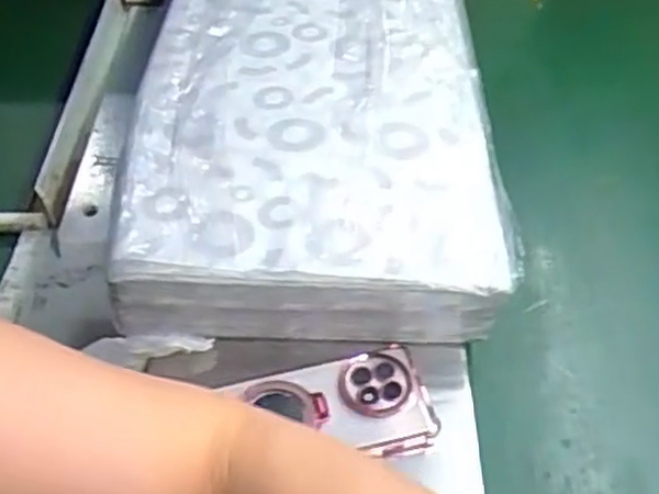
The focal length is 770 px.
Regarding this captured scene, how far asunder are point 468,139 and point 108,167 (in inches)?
15.78

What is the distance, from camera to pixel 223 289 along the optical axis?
0.545 metres

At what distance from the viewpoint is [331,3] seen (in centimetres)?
80.7

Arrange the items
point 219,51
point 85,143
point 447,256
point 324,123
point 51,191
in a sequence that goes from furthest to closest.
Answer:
point 85,143, point 51,191, point 219,51, point 324,123, point 447,256

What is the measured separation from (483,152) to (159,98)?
0.285m

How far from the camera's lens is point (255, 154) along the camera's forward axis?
62.8cm

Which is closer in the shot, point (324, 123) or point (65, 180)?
point (324, 123)

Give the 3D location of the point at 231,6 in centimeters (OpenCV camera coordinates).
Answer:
(-10.1, -24.9, 78.1)

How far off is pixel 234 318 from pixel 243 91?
0.745 ft

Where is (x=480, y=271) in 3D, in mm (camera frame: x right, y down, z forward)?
(107, 17, 543)

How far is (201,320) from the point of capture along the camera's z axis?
56.9cm

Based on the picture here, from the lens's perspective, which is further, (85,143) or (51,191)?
(85,143)

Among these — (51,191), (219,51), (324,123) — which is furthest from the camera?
(51,191)

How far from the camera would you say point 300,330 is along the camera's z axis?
57.3cm

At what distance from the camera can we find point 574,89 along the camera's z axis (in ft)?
3.392

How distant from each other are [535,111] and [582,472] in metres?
0.604

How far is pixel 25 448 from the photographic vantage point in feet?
0.873

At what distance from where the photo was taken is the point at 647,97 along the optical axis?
100.3 centimetres

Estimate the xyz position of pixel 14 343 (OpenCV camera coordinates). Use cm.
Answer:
(-11.4, 3.5, 28.0)

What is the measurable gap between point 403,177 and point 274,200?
0.352 ft

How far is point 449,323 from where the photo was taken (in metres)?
0.565

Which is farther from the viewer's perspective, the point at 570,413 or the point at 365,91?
the point at 365,91

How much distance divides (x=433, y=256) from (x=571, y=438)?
167 mm
